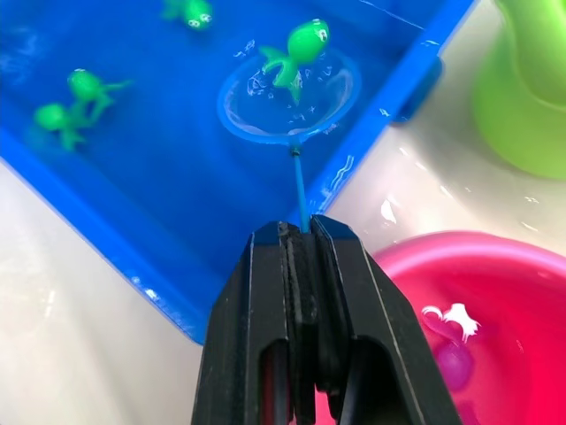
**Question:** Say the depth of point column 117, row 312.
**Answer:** The depth is 21.7 cm.

